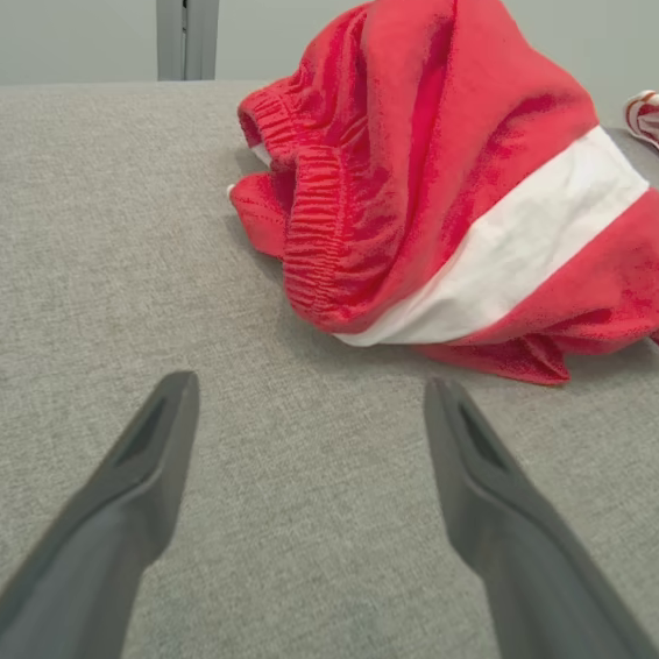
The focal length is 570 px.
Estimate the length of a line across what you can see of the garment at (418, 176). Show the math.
Real size ≈ 15.9 cm
Edges: (309, 48), (569, 352)
Apparent size = √((569 - 309)² + (352 - 48)²) = 400 px
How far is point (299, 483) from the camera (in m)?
0.164
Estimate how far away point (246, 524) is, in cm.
15.3
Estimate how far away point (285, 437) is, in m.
0.173
